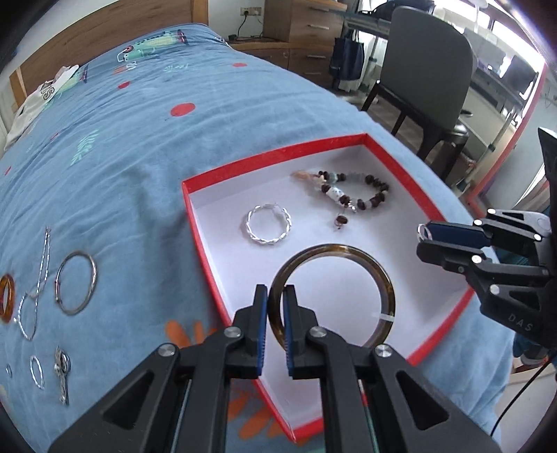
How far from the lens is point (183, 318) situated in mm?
141

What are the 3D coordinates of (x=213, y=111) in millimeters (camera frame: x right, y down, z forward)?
(-96, -190, 281)

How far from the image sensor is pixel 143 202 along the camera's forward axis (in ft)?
0.622

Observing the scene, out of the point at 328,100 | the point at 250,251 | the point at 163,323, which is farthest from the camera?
the point at 328,100

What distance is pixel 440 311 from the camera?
0.153 metres

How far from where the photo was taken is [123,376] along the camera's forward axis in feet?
0.351

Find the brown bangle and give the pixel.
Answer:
[383,279]

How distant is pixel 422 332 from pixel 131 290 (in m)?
0.258

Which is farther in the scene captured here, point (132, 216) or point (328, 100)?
point (328, 100)

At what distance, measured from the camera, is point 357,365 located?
2.47 inches

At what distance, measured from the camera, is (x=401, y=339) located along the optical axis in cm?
14.5

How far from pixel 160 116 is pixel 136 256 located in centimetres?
25.8

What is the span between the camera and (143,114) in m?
0.289

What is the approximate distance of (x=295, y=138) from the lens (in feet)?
0.820

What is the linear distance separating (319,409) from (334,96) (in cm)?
50.1

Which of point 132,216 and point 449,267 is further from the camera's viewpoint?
point 132,216

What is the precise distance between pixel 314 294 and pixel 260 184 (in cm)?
11.6

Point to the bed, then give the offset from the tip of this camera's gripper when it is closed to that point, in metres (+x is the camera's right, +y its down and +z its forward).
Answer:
[139, 157], offset (-0.176, -0.135, 0.094)

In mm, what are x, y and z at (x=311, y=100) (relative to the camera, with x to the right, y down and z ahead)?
(63, -236, 321)
